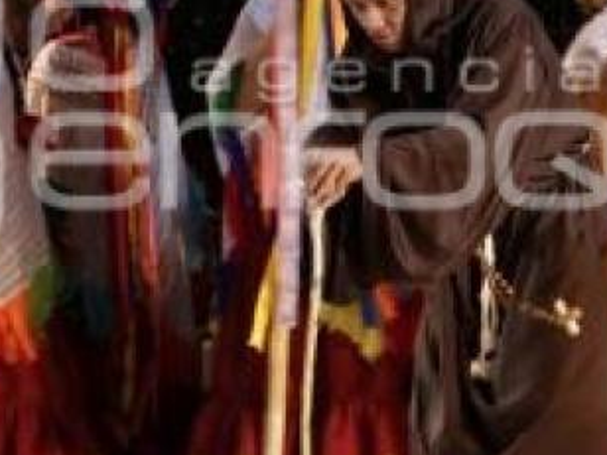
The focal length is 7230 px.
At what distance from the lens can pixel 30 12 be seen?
1797 centimetres

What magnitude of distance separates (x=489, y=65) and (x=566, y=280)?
679 millimetres

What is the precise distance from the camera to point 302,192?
14.7m

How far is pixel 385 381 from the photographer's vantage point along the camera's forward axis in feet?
55.3

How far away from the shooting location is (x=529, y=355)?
1507 centimetres

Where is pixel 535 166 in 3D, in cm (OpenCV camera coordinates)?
(48, -13, 1489)

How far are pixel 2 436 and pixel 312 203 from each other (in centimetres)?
308

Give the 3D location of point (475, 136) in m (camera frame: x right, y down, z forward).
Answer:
(0.35, -0.18, 14.50)

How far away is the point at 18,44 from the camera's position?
18.1m

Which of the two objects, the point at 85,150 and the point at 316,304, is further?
the point at 85,150

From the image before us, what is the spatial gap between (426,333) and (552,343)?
437mm

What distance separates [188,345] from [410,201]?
3.47 m

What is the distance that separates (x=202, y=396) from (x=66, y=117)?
31.2 inches

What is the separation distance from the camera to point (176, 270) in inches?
702

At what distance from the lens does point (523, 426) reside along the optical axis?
49.4ft

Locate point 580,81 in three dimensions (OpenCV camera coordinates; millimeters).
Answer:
(621, -327, 16231)

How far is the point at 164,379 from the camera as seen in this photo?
1773 centimetres

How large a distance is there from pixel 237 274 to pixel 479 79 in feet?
8.26

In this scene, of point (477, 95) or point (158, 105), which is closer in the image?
point (477, 95)

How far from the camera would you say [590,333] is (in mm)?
15102
